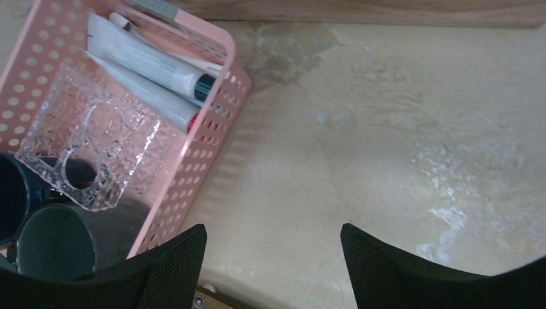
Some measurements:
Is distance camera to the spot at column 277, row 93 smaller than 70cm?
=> Yes.
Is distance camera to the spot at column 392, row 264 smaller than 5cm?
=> No.
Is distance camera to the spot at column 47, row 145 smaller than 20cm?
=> No.
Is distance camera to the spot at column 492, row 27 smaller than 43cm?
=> Yes.
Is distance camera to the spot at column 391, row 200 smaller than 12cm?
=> No.
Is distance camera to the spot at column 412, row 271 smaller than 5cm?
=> No.
